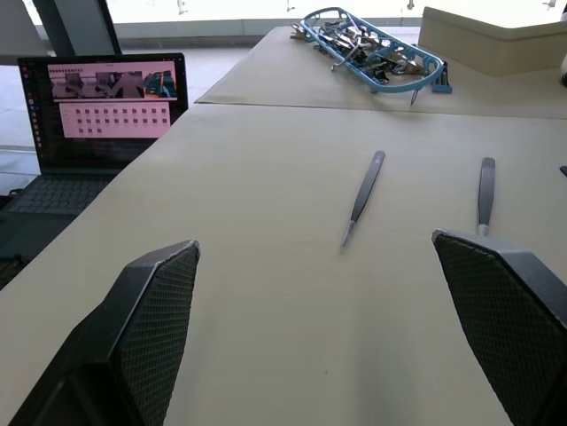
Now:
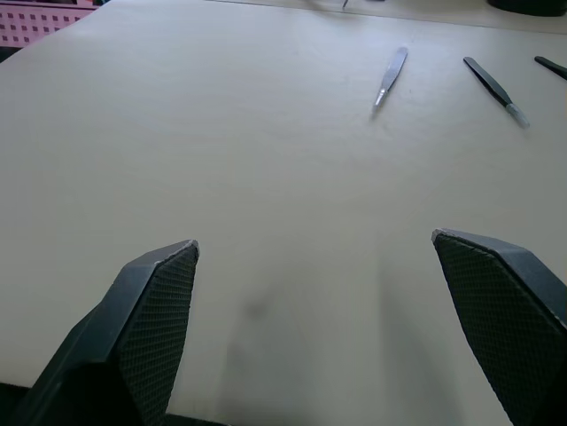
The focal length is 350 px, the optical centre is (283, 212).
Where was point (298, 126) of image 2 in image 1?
[395, 267]
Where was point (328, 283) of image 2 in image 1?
out of view
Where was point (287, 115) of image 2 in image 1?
[381, 252]
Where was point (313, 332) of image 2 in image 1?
out of view
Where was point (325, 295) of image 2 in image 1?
out of view
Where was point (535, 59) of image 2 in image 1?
out of view
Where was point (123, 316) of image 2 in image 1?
on the gripper
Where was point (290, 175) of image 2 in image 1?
[400, 341]
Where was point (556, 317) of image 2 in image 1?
on the gripper
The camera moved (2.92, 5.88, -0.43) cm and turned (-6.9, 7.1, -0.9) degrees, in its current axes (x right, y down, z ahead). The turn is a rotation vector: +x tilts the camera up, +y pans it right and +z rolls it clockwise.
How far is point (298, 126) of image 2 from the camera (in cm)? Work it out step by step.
In image 1: (395, 267)
Lens distortion: small
Corrected for the turn = (395, 267) rotated by (6.9, -7.1, 0.9) degrees = (347, 225)
Disparity in y = 225 − 126 = 99 px
Pixels from centre = 225 − 212 = 13 px
Depth = (focal length × move down − pixels from centre × move ahead) / disparity = (350 × 5.88 − 13 × (-0.43)) / 99 = (2058 − (-5.59)) / 99 = 2063.59 / 99 = 20.8 cm
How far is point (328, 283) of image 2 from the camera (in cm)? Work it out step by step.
In image 1: out of view, so can't triangulate
Depth by eye ≈ 13.1 cm
